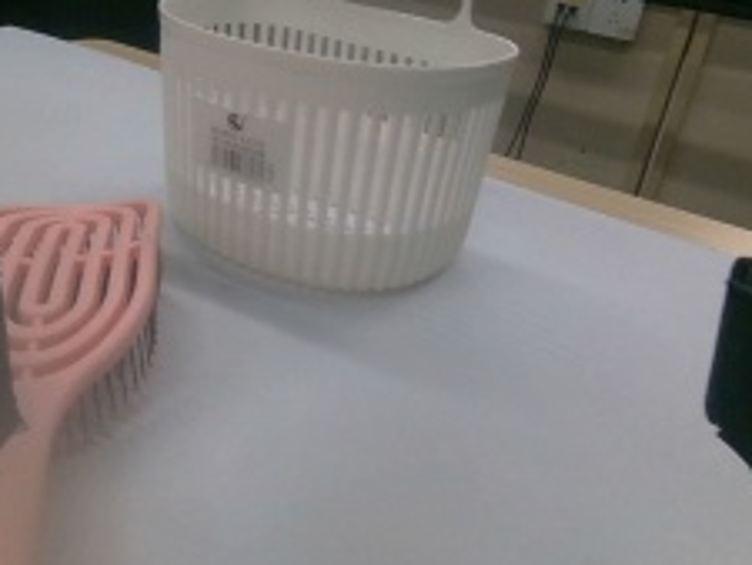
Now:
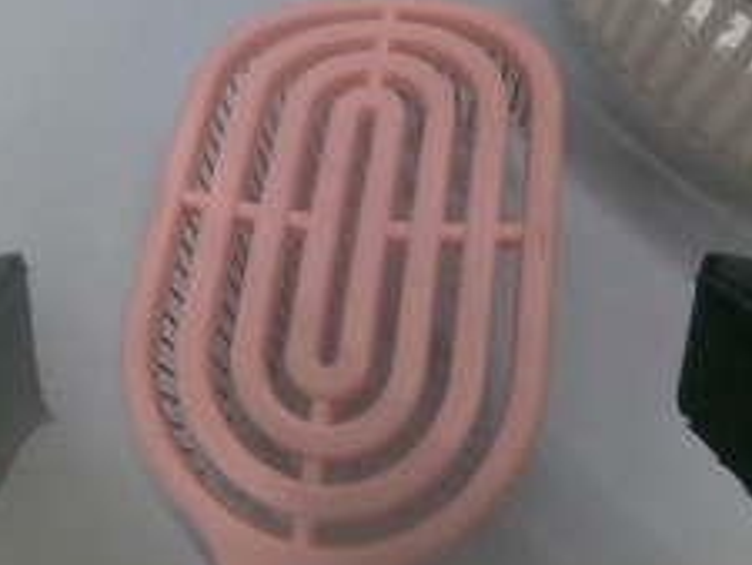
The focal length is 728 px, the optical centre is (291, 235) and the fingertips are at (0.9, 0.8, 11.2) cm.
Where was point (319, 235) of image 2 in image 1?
[37, 263]
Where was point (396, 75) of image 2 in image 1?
[82, 218]
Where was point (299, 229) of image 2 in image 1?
[26, 263]
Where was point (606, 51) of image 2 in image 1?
[201, 240]
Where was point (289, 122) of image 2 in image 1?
[22, 232]
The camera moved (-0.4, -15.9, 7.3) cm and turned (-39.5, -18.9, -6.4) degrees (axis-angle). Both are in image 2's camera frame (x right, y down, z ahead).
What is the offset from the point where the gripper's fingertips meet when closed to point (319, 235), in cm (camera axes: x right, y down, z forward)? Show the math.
In image 1: (37, 263)
Lens distortion: small
With the camera's turn undone = (37, 263) rotated by (39.5, 18.9, 6.4) degrees = (296, -329)
Shift in y = -329 - 235 = -564 px
Pixels from centre = -329 - 235 = -564 px
Depth = (focal length · move down - pixels from centre · move ahead) / shift = (728 · (-15.9) - (-564) · 7.3) / (-564) = (-11575.2 - (-4117.2)) / (-564) = -7458 / (-564) = 13.2 cm
Right of the camera = (x - centre x) · depth / focal length = (319 - 291) · 13.2 / 728 = 0.5 cm
Down from the camera = (y - centre y) · depth / focal length = (235 - 235) · 13.2 / 728 = 0.0 cm
From the fingertips = (right, down, depth) - fingertips = (0.5, 0.0, 13.2) - (0.9, 0.8, 11.2) = (-0.4, -0.8, 2.0) cm
Would closing now pinch that exact spot? no
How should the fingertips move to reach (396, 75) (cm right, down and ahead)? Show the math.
In image 1: (82, 218)
Lens distortion: small
With the camera's turn undone = (82, 218) rotated by (39.5, 18.9, 6.4) degrees = (351, -401)
Shift in y = -401 - 75 = -476 px
Pixels from centre = -401 - 235 = -636 px
Depth = (focal length · move down - pixels from centre · move ahead) / shift = (728 · (-15.9) - (-636) · 7.3) / (-476) = (-11575.2 - (-4642.8)) / (-476) = -6932.4 / (-476) = 14.6 cm
Right of the camera = (x - centre x) · depth / focal length = (396 - 291) · 14.6 / 728 = 2.1 cm
Down from the camera = (y - centre y) · depth / focal length = (75 - 235) · 14.6 / 728 = -3.2 cm
From the fingertips = (right, down, depth) - fingertips = (2.1, -3.2, 14.6) - (0.9, 0.8, 11.2) = (1.2, -4.0, 3.4) cm
Would closing now pinch that exact spot? no
